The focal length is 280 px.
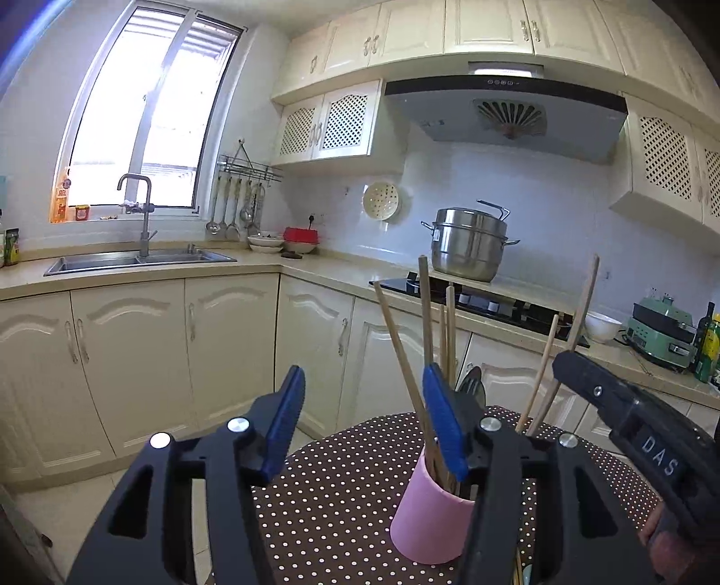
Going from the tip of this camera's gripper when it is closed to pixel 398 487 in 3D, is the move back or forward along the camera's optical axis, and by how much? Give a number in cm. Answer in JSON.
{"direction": "forward", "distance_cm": 10.5}

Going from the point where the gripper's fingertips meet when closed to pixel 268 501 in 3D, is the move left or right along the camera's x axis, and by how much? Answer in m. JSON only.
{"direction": "left", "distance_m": 0.085}

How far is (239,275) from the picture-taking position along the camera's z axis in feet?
2.914

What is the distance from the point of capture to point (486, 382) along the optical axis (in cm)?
63.4

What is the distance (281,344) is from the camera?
1.087 m

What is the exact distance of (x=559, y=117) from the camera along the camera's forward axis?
0.565m

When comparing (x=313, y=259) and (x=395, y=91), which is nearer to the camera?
(x=395, y=91)

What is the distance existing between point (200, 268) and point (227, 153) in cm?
77.4

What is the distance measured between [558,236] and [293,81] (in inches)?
58.81

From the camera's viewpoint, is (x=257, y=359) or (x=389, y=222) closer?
(x=257, y=359)

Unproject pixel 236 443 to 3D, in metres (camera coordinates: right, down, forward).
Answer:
(-0.035, 0.040, 0.063)

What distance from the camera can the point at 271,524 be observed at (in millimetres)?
167

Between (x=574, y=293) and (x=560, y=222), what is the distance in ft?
0.944

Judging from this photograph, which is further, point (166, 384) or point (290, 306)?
point (290, 306)

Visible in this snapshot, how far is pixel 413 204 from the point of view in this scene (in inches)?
47.34

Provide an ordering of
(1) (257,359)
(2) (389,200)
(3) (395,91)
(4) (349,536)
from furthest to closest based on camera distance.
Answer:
(2) (389,200), (1) (257,359), (3) (395,91), (4) (349,536)

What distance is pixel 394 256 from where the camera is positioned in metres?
1.286

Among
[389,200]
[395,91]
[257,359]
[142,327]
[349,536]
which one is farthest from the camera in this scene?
[389,200]

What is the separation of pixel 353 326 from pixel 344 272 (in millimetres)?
252

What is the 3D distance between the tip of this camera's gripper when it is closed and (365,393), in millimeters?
783

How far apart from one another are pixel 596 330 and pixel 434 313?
1.763 feet

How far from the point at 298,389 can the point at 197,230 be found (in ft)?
4.516

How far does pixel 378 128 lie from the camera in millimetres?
990

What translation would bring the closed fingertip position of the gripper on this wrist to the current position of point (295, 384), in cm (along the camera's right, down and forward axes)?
(-2.5, -0.3, -3.1)

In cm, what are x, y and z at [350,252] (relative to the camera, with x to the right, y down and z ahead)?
(-5.9, -25.1, 142.5)

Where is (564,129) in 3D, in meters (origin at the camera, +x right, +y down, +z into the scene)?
(0.693, -0.586, 0.615)

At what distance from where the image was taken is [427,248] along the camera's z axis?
119.5cm
